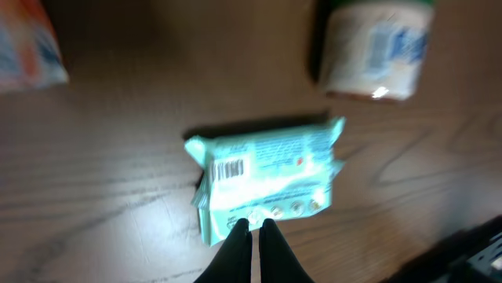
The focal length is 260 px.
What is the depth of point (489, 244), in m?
0.403
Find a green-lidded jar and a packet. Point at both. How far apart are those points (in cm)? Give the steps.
Green-lidded jar: pixel (377, 34), depth ≈ 15.7 cm
Packet: pixel (272, 169), depth ≈ 19.1 cm
Gap in the image plane ≈ 10.7 cm
Depth gap = 19.1 − 15.7 = 3.4 cm
Straight-line distance = √(gap in the image plane² + depth gap²) = √(10.7² + 3.4²) = 11.2 cm
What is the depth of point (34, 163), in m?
0.145
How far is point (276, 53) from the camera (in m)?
0.196
